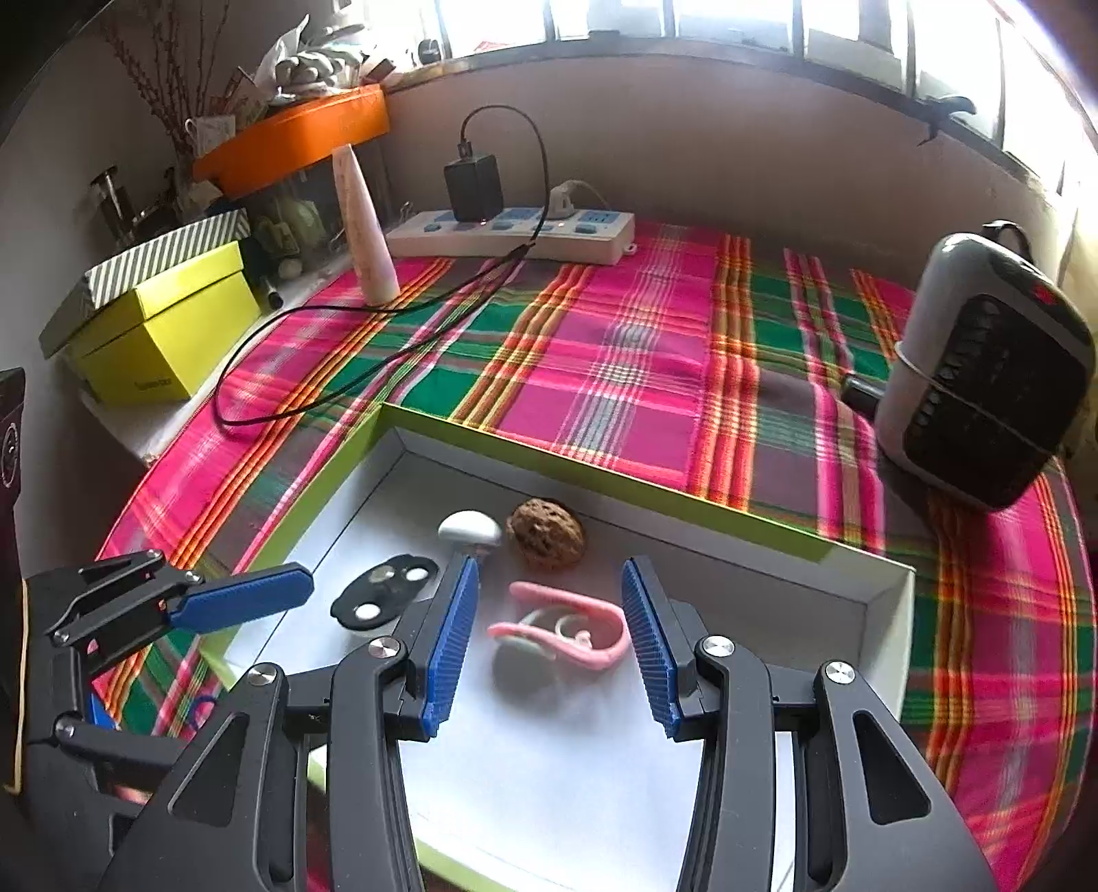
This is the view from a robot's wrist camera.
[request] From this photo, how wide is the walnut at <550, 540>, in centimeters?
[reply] 2.4 centimeters
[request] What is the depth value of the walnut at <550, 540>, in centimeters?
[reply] 14.7 centimeters
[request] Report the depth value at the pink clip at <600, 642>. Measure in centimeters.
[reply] 13.3 centimeters
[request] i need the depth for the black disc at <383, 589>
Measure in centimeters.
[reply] 14.3 centimeters
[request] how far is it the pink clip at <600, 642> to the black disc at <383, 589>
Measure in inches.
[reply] 3.2 inches
